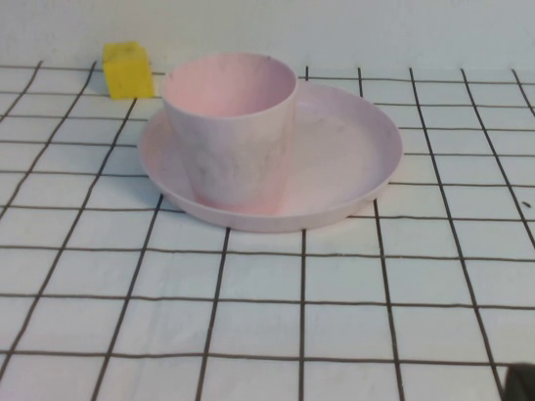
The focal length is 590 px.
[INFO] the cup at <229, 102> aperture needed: 7.7 centimetres
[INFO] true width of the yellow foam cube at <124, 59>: 3.9 centimetres
